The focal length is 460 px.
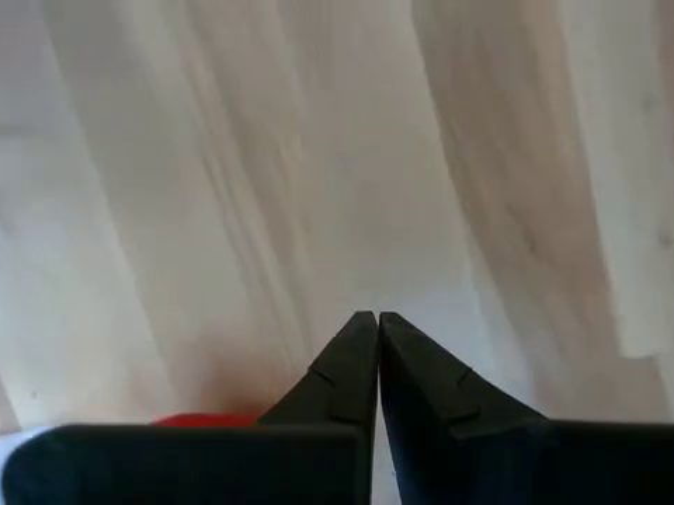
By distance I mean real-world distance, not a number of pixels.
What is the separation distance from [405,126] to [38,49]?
0.146 meters

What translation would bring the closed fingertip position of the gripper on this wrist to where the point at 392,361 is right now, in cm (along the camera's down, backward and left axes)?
(0.0, 2.6, 0.0)

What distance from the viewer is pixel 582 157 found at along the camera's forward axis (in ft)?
0.486

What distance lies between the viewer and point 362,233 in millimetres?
168

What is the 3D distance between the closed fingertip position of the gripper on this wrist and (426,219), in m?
0.065

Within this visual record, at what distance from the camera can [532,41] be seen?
0.144 m

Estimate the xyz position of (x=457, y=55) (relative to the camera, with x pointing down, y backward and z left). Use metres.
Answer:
(-0.065, -0.149, -0.039)

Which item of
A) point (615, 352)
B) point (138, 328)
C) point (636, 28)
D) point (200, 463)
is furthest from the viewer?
point (138, 328)

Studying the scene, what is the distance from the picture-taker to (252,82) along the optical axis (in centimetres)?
16.4

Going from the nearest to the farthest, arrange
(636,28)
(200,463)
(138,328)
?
(200,463), (636,28), (138,328)

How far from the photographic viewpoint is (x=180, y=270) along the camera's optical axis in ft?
0.609

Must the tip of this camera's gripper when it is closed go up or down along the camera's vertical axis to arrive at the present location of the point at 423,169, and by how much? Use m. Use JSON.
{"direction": "up", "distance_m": 0.049}

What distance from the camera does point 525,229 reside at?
6.14 inches

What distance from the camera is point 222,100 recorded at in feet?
0.549

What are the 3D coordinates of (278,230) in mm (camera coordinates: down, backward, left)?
(-8, -174, 22)

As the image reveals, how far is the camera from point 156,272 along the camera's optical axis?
188 mm

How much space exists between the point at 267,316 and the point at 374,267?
0.048 m

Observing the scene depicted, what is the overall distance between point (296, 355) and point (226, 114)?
97 millimetres

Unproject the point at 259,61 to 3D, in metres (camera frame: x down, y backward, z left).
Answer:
(-0.068, -0.162, 0.028)

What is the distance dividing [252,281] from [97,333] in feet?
0.259

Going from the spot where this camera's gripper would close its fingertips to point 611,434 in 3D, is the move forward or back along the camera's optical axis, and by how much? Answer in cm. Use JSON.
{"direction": "back", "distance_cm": 7.5}

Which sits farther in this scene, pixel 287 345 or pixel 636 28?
pixel 287 345

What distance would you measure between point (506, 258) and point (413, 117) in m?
0.059

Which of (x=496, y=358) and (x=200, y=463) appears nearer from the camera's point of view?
(x=200, y=463)

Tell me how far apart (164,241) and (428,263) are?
10.5cm

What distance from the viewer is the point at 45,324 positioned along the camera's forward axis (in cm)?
20.5
